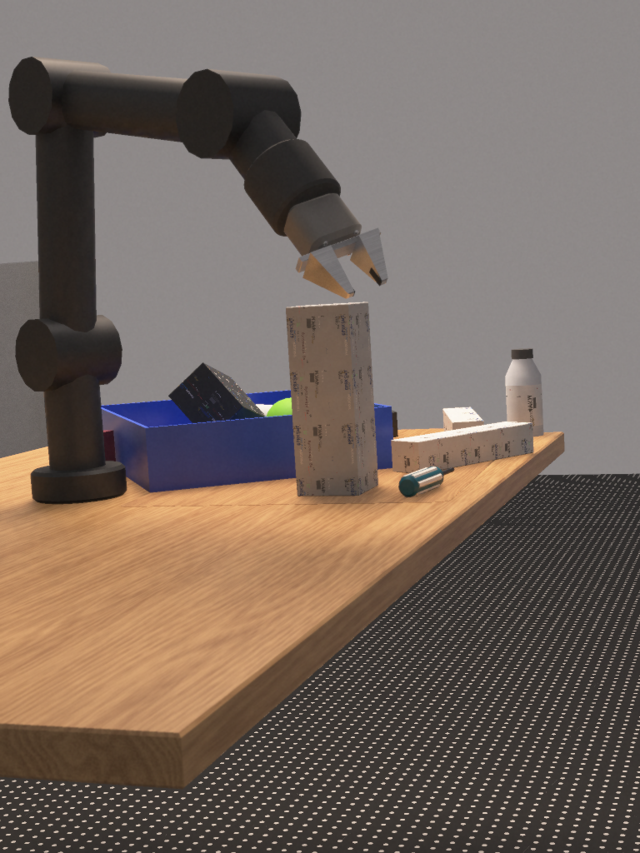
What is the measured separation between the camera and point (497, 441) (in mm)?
1660

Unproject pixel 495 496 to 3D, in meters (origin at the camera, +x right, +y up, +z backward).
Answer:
(0.188, -0.075, -1.452)

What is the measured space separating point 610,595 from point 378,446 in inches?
93.27

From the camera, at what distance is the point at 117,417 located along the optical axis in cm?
173.4

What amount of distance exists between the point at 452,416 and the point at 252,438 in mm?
366

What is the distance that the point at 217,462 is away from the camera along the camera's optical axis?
5.167 ft

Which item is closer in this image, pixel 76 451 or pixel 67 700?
pixel 67 700

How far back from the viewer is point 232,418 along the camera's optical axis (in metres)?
1.690

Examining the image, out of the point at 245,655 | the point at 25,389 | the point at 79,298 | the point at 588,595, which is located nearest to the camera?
the point at 245,655

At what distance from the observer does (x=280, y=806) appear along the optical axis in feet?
7.875

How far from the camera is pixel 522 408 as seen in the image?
1.873 m

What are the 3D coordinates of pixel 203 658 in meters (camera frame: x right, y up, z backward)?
(-0.071, -0.141, -0.826)

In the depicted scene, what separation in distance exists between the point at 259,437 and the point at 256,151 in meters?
0.429

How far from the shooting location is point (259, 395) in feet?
6.541

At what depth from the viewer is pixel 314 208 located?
123.1 centimetres

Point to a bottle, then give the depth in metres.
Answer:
[524, 391], 1.870 metres

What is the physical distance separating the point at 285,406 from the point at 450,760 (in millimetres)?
1088

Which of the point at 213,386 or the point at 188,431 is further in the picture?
the point at 213,386
